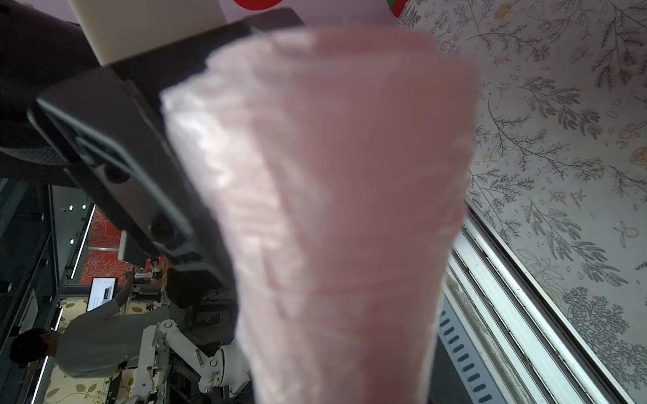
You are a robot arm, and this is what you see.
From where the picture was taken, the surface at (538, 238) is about 285 millimeters away.
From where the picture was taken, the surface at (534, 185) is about 296 millimeters away.
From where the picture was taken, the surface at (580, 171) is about 264 millimeters away.
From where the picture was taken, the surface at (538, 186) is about 293 millimeters away.
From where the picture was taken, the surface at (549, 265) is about 273 millimeters away.
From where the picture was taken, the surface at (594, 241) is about 245 millimeters away.
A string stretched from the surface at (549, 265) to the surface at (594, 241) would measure 45 millimeters.
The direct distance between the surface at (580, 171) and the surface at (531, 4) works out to 216 millimeters.
